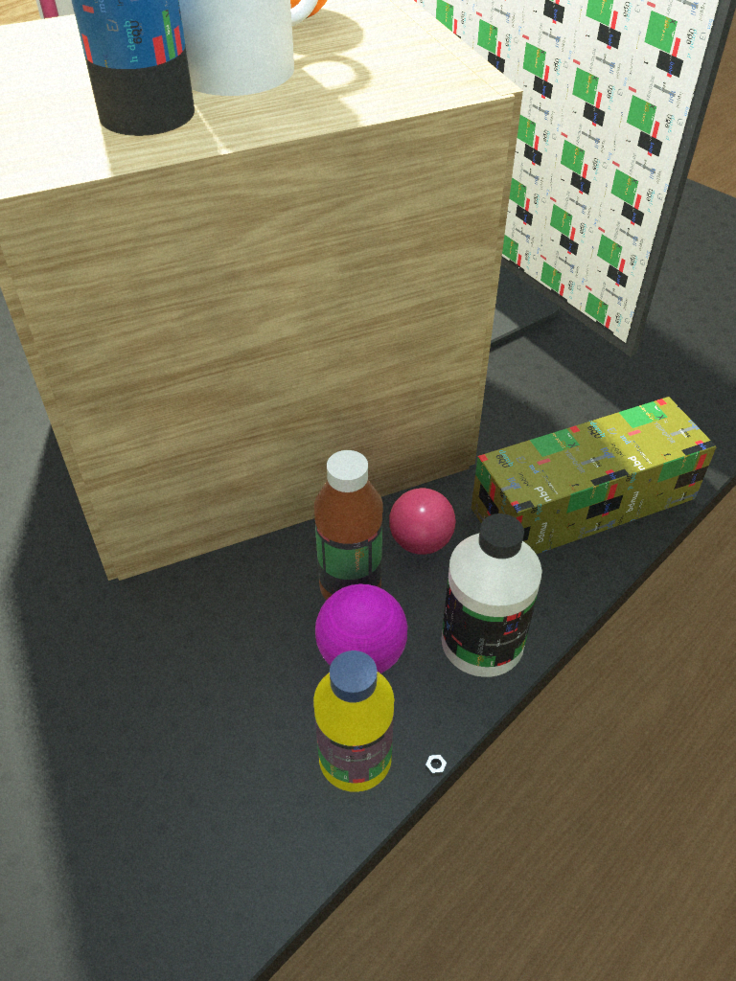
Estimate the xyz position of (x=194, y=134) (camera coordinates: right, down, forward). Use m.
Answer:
(-0.106, -0.218, 0.545)

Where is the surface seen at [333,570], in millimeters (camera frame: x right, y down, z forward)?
(-28, 63, 703)

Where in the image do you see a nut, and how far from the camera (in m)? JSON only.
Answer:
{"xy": [435, 760], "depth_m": 0.646}

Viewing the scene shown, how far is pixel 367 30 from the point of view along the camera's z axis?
65.1 cm

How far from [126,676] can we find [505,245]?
0.554 m

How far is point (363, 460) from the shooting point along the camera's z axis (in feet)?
2.130

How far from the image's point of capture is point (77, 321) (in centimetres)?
56.7

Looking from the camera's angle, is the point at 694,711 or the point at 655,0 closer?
the point at 655,0

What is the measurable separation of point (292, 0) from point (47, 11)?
4.250ft

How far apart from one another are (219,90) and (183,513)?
32.3 cm

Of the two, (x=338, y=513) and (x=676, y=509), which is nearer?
(x=338, y=513)

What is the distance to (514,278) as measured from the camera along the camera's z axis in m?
1.032

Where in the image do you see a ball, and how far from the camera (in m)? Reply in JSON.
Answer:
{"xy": [362, 625], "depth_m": 0.648}

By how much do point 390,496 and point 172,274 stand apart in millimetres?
323

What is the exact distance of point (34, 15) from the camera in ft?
6.033

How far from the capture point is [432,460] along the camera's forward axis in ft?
2.665

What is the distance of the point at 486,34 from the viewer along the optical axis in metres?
0.798

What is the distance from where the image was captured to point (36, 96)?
1.901 ft

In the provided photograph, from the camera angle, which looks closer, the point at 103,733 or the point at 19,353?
the point at 103,733
